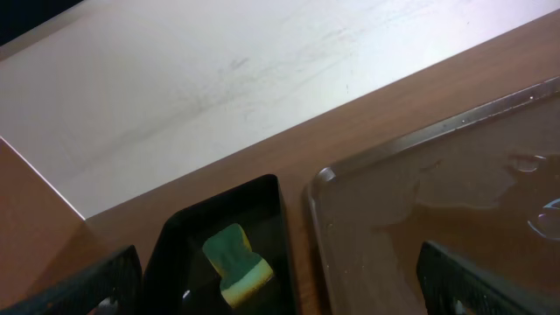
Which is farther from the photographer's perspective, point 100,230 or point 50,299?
point 100,230

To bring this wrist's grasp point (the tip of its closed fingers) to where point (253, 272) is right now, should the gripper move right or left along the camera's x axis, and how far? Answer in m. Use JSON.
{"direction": "left", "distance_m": 0.027}

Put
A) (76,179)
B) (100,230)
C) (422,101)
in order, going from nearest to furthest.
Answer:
(422,101) → (100,230) → (76,179)

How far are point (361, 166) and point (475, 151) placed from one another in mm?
138

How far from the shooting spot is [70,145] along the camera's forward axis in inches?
24.42

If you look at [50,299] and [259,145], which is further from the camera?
[259,145]

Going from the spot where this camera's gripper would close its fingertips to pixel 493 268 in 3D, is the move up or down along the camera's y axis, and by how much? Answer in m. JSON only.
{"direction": "down", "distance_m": 0.055}

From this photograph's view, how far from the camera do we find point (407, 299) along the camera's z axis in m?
0.234

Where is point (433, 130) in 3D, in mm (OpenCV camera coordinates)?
(212, -38, 394)

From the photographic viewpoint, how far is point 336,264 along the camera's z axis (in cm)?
29.0

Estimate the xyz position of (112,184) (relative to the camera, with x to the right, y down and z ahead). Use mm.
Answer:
(-402, 62, 671)

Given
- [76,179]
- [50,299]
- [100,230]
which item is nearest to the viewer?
[50,299]

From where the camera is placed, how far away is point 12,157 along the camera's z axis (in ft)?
2.016

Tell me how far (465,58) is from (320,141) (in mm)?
341

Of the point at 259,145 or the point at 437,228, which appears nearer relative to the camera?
the point at 437,228

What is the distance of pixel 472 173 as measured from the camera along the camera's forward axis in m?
0.313

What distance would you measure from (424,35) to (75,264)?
2.682 feet

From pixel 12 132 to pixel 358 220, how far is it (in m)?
0.726

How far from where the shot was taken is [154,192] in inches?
26.17

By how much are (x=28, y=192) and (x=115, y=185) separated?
0.169 metres

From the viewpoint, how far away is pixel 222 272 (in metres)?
0.318

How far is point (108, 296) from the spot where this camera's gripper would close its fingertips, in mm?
50

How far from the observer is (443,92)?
1.604ft

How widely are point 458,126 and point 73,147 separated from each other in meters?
0.744

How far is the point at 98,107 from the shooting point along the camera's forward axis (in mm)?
587

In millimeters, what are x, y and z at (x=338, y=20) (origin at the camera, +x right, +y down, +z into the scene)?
(110, -265, 545)

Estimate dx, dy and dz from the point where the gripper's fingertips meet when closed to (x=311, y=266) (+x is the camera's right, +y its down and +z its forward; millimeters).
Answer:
(34, 82, 207)
